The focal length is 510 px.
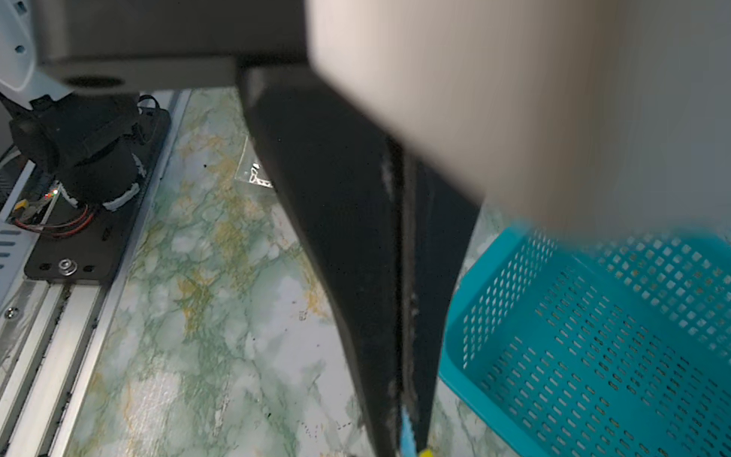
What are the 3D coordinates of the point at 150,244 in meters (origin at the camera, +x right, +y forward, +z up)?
(-0.198, 0.510, -0.012)

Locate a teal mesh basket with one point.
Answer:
[695,406]

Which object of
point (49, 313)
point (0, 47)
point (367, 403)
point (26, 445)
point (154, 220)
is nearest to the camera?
point (367, 403)

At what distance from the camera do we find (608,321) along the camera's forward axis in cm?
50.2

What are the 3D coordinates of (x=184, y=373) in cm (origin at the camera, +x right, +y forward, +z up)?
(-14.6, 45.1, -11.1)

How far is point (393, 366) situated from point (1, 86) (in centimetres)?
41.5

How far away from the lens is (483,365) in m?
0.468

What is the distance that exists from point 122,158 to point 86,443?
0.739 ft

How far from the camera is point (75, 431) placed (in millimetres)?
425

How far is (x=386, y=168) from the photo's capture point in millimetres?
90

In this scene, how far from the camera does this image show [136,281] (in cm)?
49.1

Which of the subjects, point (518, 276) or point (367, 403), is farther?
point (518, 276)

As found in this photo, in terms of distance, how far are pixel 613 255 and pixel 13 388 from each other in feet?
1.791

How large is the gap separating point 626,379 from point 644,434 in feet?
0.155

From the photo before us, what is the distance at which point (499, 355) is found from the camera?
1.562ft

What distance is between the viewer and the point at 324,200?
89 millimetres

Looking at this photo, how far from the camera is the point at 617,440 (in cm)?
43.9

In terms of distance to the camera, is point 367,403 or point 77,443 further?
point 77,443
